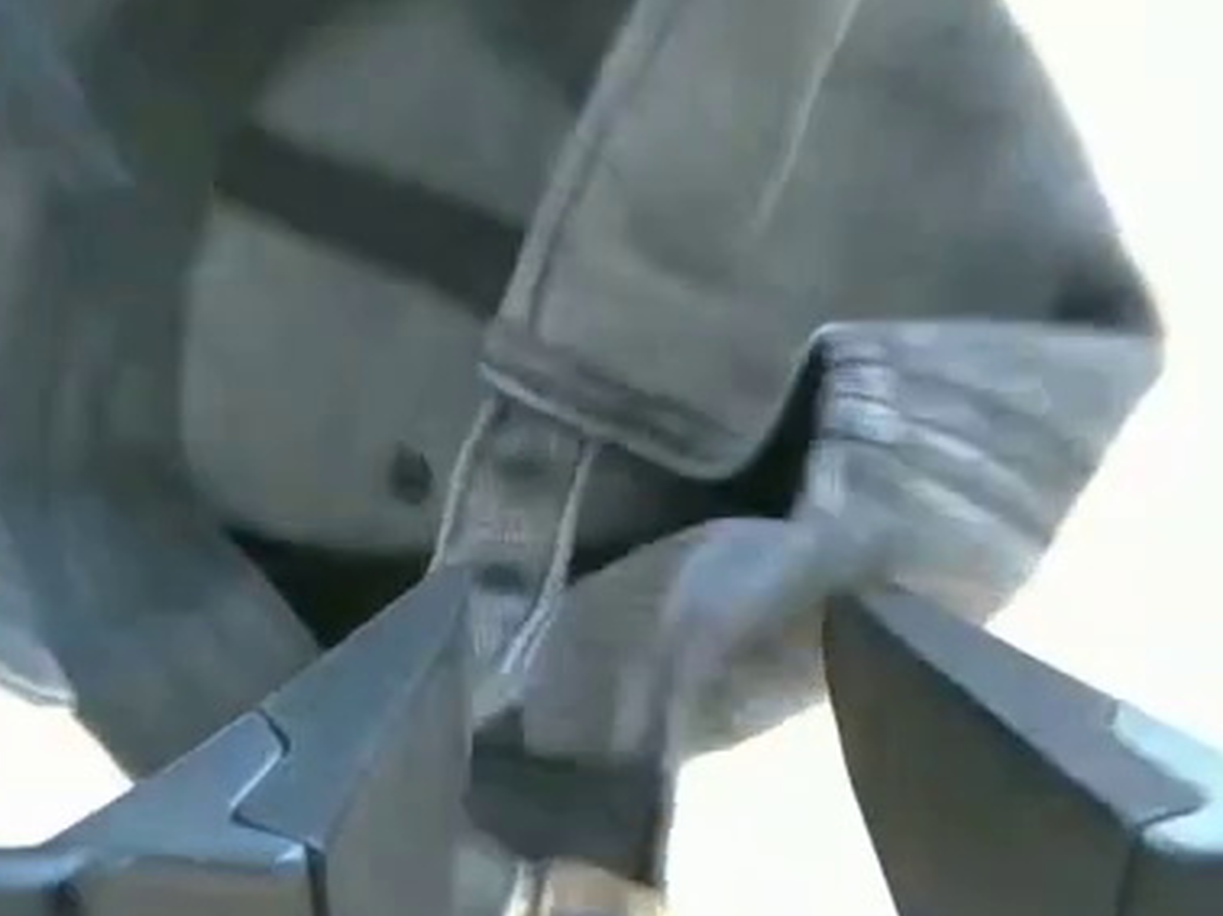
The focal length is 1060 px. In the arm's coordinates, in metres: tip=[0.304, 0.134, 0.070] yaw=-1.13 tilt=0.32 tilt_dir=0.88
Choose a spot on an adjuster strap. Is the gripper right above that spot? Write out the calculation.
Adjuster strap: at (509, 571)
Spot straight below the gripper: (694, 528)
Offset right in the image ≈ -0.021 m
Offset up in the image ≈ 0.002 m
Image right, in the arm's axes = (cos(yaw), sin(yaw)) = (cos(-1.13), sin(-1.13)) = (0.427, -0.904)
Image up, in the arm's axes = (-sin(yaw), cos(yaw)) = (0.904, 0.427)
Move = offset right × image right + offset up × image up = -0.021 × (0.427, -0.904) + 0.002 × (0.904, 0.427) = (-0.007, 0.020) m
Target = tip + move = (0.304, 0.134) + (-0.007, 0.020) = (0.297, 0.154) m
Distance to move = √((-0.007)² + 0.020²) = 0.021 m
Lined up (within 0.02 m)? 0.021 ≥ 0.02, so no
